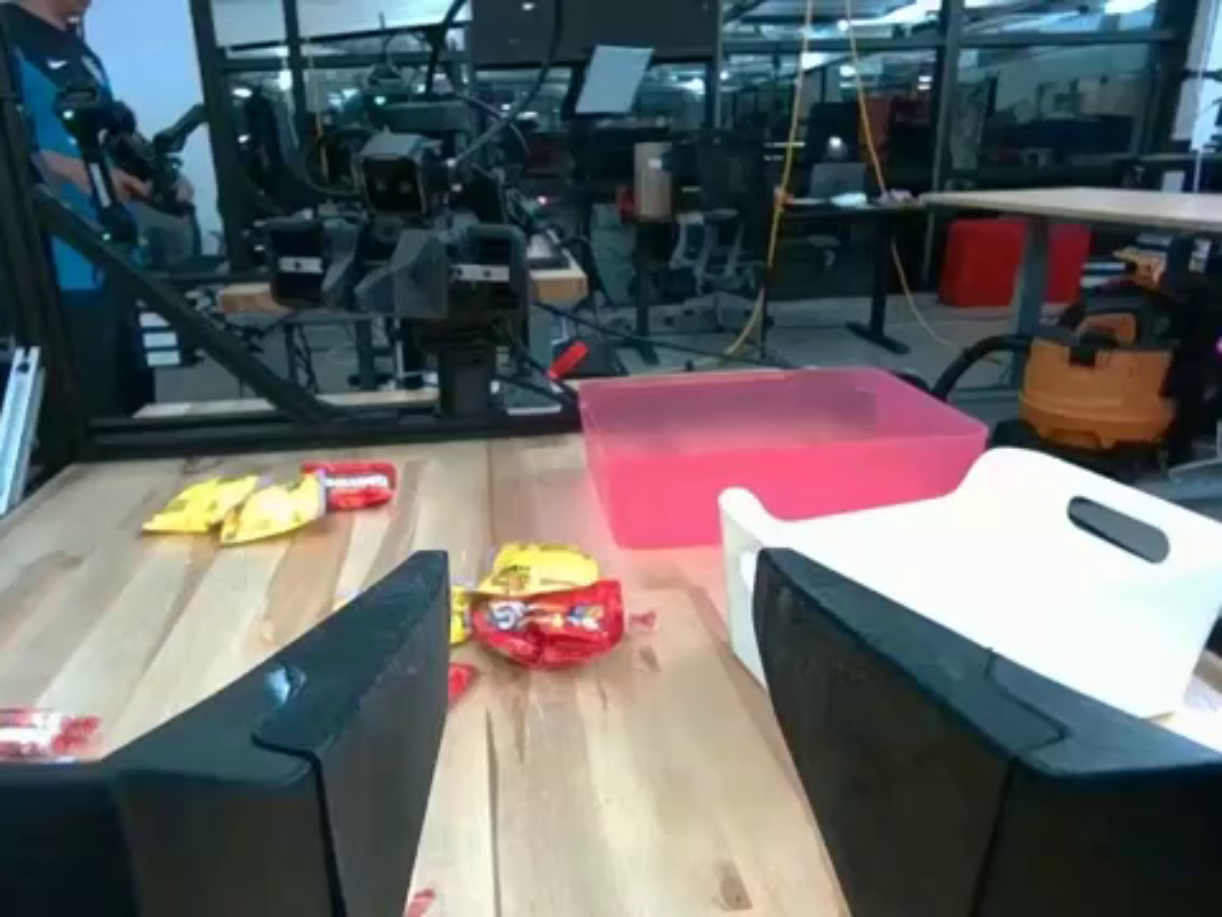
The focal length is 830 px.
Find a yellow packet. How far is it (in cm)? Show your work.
Position in the image: (281, 508)
Opposite edges: (222, 525), (325, 495)
Apparent size = √((325 − 222)² + (525 − 495)²) = 107 px
Actual size ≈ 7.6 cm
Depth = focal length × actual size ÷ apparent size = 830 × 7.6 ÷ 107 = 59.0 cm
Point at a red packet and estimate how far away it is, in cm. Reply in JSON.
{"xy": [360, 482], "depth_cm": 63.7}
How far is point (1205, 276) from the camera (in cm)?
279.8
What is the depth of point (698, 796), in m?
0.33
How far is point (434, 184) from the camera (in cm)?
56.5
